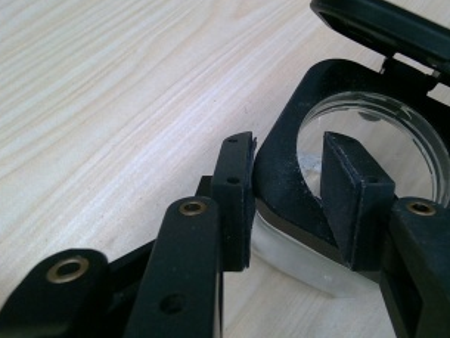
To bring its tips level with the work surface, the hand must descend 8 cm.
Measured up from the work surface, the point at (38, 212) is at 0 cm.
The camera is 18 cm above the work surface.
